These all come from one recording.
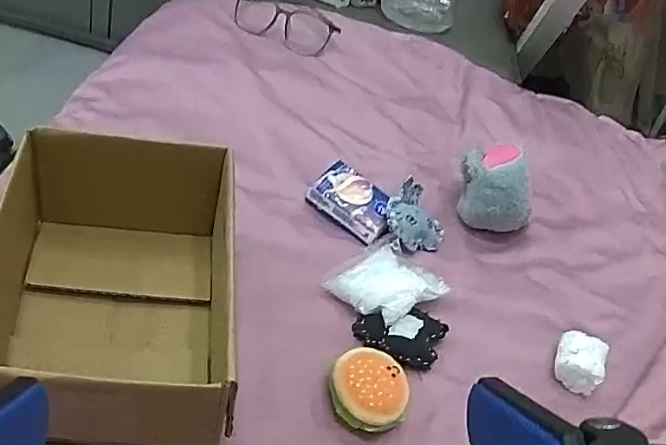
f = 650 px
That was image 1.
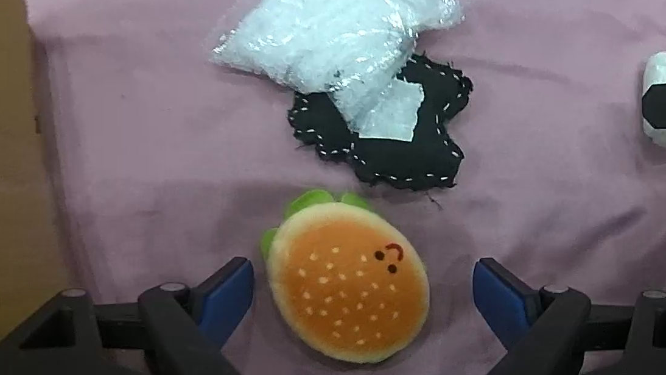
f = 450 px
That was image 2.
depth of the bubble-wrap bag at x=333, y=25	6.3 in
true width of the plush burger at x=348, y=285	2.3 in
